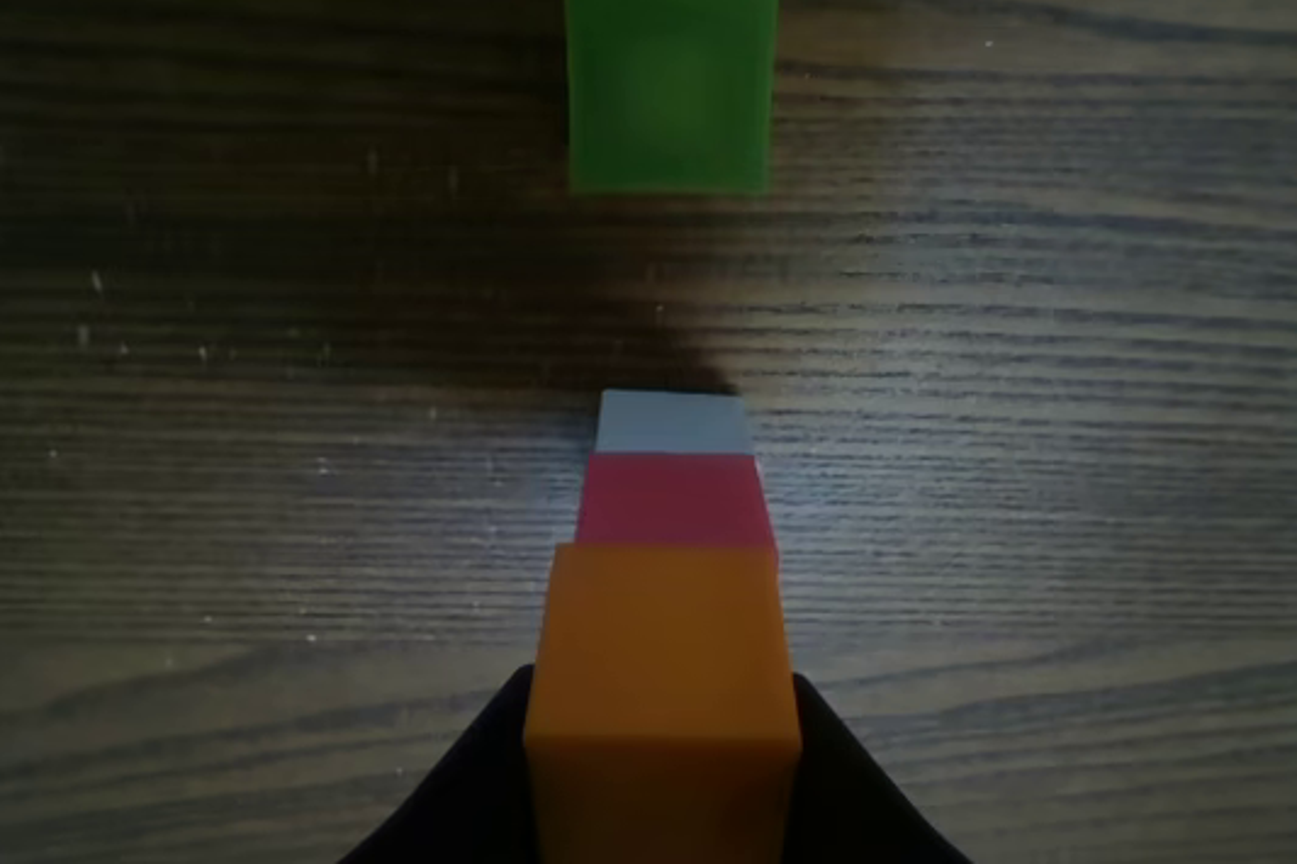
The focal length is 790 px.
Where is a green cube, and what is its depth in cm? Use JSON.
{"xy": [667, 86], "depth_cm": 10.2}
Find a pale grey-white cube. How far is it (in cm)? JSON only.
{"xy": [672, 419], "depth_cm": 13.4}
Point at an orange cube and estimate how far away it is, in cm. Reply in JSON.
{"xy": [660, 682], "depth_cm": 8.0}
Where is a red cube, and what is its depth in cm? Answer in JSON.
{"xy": [672, 500], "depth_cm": 11.2}
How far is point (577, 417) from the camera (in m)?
0.146
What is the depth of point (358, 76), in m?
0.121
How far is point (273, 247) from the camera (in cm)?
13.2
